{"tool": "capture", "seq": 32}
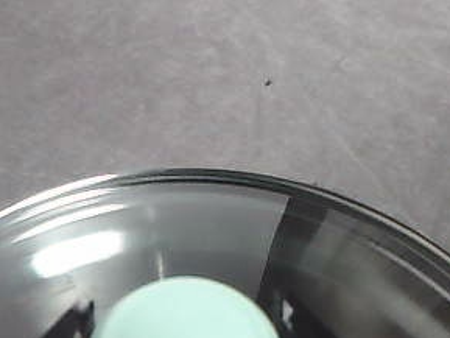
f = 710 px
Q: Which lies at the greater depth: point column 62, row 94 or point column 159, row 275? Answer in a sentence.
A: Point column 62, row 94 sits farther back.
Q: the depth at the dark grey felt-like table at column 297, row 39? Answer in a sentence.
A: It's roughly 48.6 cm from the lens.
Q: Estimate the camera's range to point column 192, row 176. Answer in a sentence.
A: It's about 19.1 cm away.
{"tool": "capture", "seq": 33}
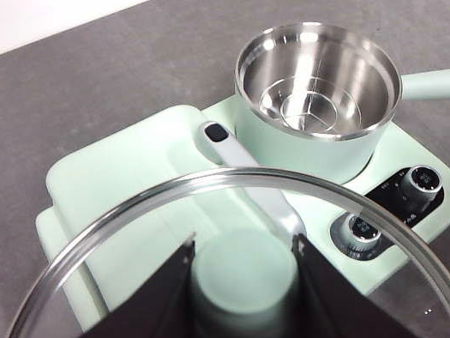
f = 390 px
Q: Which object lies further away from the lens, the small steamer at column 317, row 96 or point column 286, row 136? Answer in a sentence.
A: The small steamer at column 317, row 96, it's more distant.
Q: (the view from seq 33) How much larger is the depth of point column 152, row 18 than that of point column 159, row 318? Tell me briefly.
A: Around 56.4 cm, I think.
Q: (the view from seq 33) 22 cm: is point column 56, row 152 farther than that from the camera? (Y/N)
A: Y
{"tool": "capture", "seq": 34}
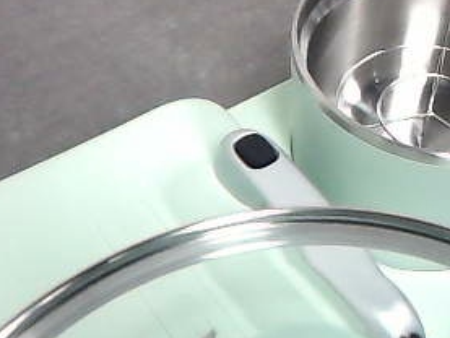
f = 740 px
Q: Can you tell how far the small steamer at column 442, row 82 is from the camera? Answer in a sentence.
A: The camera is 43.4 cm from the small steamer at column 442, row 82.
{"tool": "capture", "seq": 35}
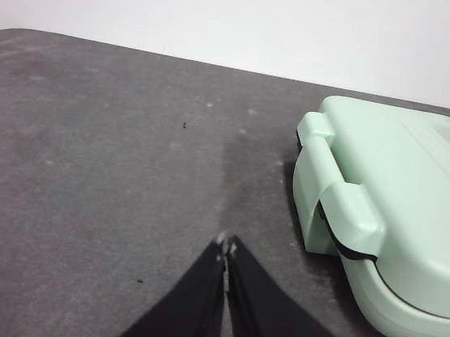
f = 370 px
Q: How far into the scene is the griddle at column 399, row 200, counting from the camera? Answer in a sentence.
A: The camera is 23.9 cm from the griddle at column 399, row 200.
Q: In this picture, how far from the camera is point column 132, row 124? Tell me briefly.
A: Somewhere near 44.1 cm.
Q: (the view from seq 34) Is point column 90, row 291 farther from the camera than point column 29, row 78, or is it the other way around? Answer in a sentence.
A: Point column 29, row 78, it's more distant.
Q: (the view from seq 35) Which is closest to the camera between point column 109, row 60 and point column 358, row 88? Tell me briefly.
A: Looks like point column 109, row 60.
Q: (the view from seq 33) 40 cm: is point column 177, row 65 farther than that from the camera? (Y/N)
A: Y
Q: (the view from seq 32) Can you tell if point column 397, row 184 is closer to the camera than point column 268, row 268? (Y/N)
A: N
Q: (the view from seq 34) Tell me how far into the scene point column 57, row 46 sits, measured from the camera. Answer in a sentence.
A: I'd estimate 58.4 cm.
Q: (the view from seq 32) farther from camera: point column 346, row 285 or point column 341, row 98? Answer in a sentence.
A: It's point column 341, row 98.
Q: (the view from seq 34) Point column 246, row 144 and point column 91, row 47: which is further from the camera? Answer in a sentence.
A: The farther one is point column 91, row 47.
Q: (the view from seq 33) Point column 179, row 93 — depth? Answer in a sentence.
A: The depth is 54.7 cm.
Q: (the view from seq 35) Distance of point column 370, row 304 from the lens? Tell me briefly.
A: Roughly 22.8 cm.
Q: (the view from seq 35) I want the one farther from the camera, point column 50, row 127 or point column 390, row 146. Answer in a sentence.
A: Point column 50, row 127 is farther.
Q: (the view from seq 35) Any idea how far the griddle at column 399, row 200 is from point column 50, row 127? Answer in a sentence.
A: I get 34.9 cm.
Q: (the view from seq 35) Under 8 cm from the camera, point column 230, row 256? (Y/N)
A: N
